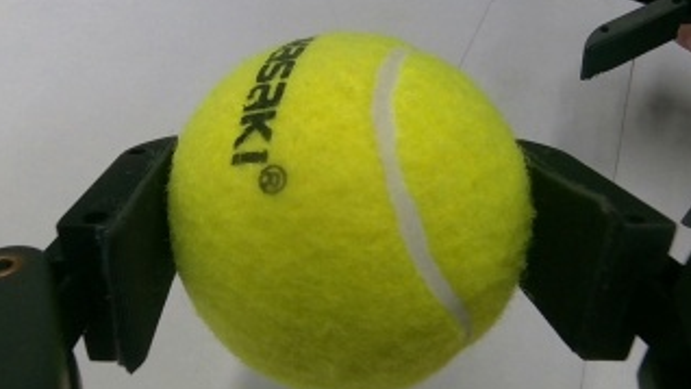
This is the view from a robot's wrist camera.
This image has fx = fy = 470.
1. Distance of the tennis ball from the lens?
approx. 7.1 cm
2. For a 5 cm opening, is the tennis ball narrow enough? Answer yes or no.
no
